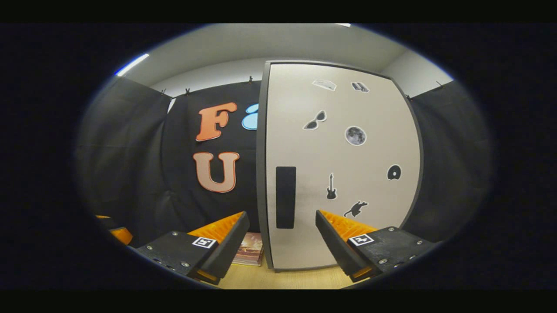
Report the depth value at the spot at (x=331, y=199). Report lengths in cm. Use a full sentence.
The spot at (x=331, y=199) lies at roughly 22.9 cm from the camera.
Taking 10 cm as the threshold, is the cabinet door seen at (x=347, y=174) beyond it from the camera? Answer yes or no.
Yes
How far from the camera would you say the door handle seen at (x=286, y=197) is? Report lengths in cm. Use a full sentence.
The door handle seen at (x=286, y=197) has a depth from the camera of 23.4 cm.
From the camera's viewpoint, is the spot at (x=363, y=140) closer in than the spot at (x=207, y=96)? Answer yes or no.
Yes
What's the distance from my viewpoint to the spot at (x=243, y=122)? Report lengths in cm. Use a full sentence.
In this image, the depth of the spot at (x=243, y=122) is roughly 71.9 cm.
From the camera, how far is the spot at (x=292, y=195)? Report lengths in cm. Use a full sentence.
The spot at (x=292, y=195) lies at roughly 23.3 cm from the camera.
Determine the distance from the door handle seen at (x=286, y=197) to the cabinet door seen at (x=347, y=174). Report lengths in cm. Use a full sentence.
Measured point to point, the door handle seen at (x=286, y=197) and the cabinet door seen at (x=347, y=174) are 12.6 cm apart.
